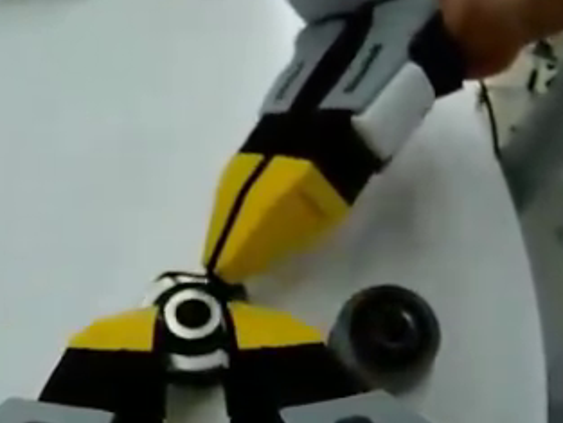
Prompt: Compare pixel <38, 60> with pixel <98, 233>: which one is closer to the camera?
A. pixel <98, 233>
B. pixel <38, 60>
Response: A

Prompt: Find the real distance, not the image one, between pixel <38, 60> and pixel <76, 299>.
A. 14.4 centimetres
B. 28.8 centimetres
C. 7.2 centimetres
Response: B

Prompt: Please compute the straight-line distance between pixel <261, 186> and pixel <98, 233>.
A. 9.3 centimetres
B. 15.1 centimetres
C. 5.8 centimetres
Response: A

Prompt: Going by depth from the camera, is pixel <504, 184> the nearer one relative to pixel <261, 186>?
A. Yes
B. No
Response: B

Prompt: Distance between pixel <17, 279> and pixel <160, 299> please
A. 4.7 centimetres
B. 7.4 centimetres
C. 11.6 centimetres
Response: B

